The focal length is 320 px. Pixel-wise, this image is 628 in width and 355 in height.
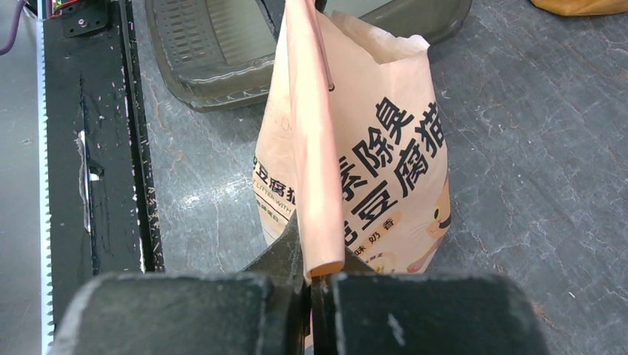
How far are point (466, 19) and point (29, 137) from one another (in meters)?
0.60

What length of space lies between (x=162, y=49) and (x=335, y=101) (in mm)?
284

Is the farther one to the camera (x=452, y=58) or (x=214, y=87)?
(x=452, y=58)

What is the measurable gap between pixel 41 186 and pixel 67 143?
0.06 metres

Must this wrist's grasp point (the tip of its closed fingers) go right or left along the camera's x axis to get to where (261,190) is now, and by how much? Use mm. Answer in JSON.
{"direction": "left", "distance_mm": 28}

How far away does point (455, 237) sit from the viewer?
0.34m

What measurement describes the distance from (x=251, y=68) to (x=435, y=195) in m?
0.22

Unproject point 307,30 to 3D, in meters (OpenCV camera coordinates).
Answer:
(-0.002, -0.052, 0.112)

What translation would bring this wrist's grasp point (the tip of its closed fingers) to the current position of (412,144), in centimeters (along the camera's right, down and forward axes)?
(6.1, -3.7, 3.7)

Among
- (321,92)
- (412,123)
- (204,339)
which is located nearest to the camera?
(204,339)

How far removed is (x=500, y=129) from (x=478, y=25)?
0.14m

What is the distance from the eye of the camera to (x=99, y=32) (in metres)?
0.46

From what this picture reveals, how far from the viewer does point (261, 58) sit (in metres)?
0.32

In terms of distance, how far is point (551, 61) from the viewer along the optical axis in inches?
14.76

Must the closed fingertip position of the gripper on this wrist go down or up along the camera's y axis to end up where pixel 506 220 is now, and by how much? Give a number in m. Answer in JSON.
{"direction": "down", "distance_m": 0.028}

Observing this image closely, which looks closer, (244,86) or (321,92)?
(321,92)

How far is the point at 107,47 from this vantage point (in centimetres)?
45.6

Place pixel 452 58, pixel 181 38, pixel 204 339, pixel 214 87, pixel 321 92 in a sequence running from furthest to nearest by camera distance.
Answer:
pixel 452 58 → pixel 181 38 → pixel 214 87 → pixel 321 92 → pixel 204 339

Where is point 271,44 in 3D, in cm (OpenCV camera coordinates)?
(-4.4, -14.5, 34.2)

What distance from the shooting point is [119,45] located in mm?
456

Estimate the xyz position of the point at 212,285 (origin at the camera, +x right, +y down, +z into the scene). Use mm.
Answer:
(-11, 11, 34)

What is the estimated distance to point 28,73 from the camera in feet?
1.50

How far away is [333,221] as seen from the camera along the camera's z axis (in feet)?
0.28

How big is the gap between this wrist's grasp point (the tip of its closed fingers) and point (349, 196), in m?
0.03

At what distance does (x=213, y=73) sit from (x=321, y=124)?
0.883 ft

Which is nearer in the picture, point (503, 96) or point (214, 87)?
point (214, 87)

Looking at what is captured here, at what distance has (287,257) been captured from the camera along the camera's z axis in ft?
0.29
